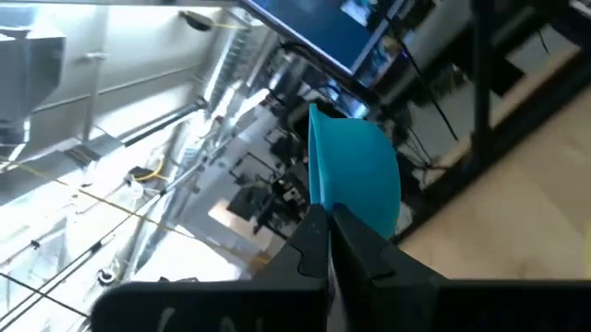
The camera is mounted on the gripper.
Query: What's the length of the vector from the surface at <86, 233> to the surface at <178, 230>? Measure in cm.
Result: About 133.4 centimetres, straight-line.
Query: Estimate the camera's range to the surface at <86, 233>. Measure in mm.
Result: The camera is 4031 millimetres from the surface at <86, 233>.
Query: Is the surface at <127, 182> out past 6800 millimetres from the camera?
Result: no
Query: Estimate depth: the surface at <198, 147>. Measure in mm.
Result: It's about 5242 millimetres away.
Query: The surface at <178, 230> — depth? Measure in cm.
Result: 503.2 centimetres or so.
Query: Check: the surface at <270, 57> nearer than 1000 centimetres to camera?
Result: yes
